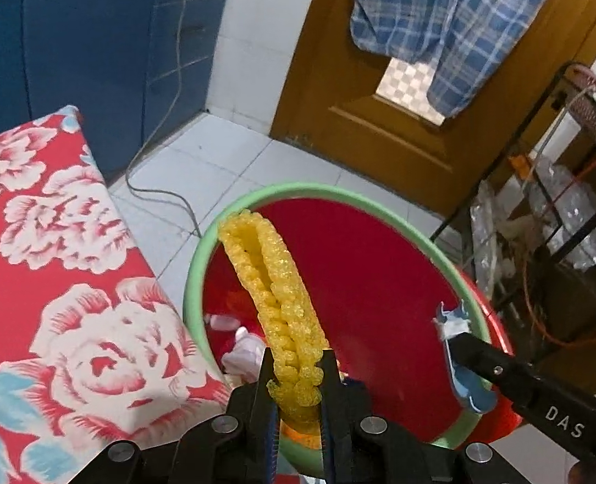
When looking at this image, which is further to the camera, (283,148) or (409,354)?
(283,148)

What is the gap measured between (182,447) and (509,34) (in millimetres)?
1064

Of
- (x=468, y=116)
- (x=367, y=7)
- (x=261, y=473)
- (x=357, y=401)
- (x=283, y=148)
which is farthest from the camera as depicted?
(x=283, y=148)

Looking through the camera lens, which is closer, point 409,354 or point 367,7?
point 409,354

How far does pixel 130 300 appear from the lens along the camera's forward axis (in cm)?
17.3

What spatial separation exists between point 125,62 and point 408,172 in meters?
1.01

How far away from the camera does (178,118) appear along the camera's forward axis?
1128mm

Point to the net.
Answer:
(272,290)

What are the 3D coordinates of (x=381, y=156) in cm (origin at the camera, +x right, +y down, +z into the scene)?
(30.7, -32.0, 120.3)

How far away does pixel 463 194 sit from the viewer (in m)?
1.18

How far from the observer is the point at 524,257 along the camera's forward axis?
742 mm

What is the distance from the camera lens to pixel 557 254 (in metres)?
0.41

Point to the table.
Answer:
[8, 279]

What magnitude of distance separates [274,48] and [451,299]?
1074 mm

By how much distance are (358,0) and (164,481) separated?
109.8cm

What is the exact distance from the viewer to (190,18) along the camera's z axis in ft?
2.73

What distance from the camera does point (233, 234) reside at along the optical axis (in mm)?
119

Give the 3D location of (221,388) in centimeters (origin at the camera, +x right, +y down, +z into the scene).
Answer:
(-3.9, 7.4, 15.8)

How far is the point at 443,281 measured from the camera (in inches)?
11.93
